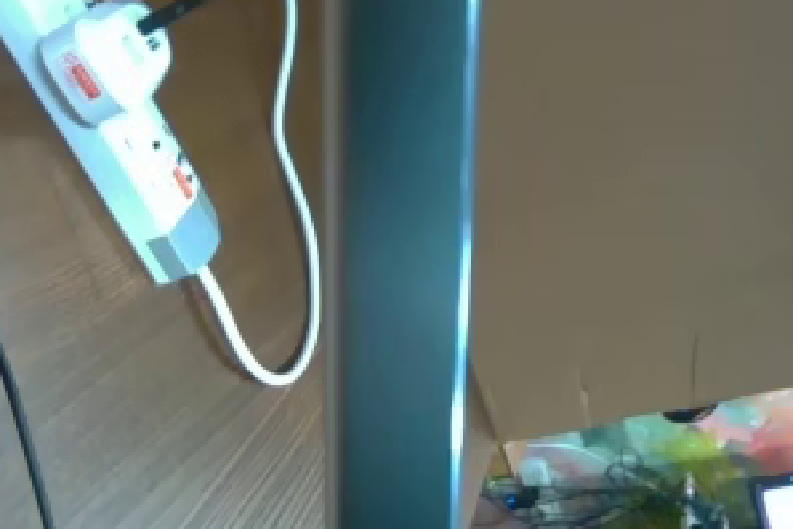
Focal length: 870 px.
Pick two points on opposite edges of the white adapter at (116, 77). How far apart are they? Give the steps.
True size ≈ 7.1 cm
Edges: (51, 119), (168, 45)
Size in pixels = √((168 - 51)² + (119 - 45)²) = 138 px
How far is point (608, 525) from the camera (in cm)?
256.5
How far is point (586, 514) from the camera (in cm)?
257.6
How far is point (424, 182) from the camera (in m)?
0.045
